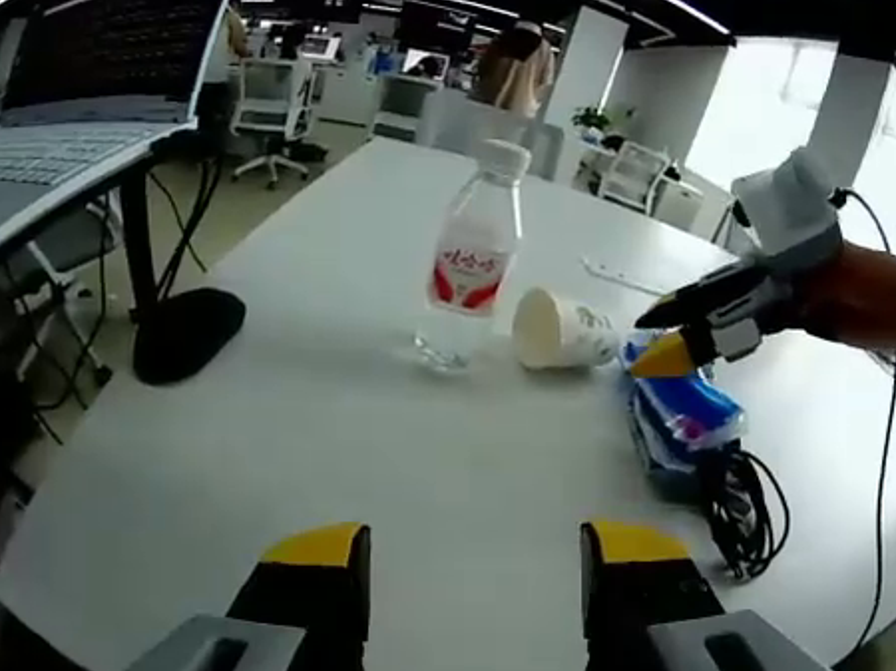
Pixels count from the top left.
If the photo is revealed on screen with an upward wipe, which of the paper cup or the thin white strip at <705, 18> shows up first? The paper cup.
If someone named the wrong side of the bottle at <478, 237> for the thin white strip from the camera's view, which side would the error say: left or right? Left.
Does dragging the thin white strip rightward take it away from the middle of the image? Yes.
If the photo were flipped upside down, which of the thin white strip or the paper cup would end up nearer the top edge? The paper cup.
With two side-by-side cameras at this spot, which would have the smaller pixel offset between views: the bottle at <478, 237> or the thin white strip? The thin white strip.
